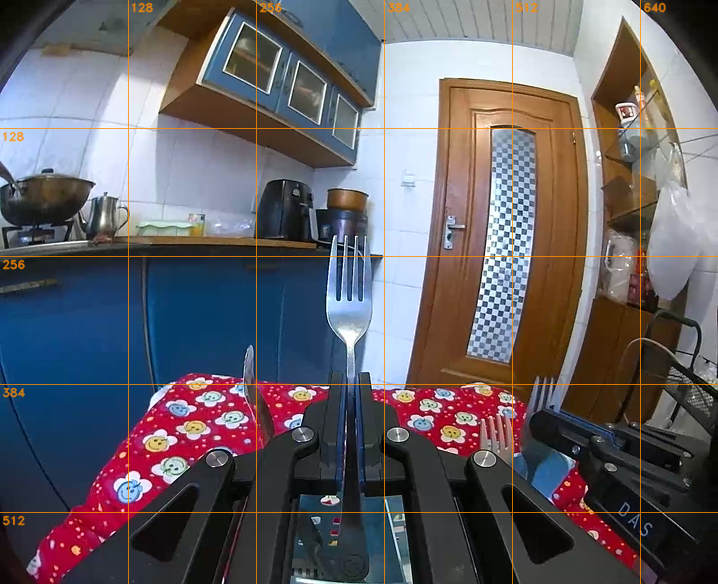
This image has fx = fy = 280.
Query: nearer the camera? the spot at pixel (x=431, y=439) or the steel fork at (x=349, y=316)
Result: Looks like the steel fork at (x=349, y=316).
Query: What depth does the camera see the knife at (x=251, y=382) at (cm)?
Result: Roughly 11.8 centimeters.
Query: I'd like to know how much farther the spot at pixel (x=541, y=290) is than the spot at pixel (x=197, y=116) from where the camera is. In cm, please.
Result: Depth difference is 39.6 centimeters.
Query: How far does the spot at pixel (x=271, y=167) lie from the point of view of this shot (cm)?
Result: Approximately 132.6 centimeters.
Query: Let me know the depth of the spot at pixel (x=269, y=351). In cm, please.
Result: I'd say 89.5 centimeters.
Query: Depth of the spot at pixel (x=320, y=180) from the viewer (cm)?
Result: It's roughly 165.4 centimeters from the lens.
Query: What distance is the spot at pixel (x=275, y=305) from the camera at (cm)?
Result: Around 87.9 centimeters.
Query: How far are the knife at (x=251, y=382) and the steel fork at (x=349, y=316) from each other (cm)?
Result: The distance is about 6.0 centimeters.
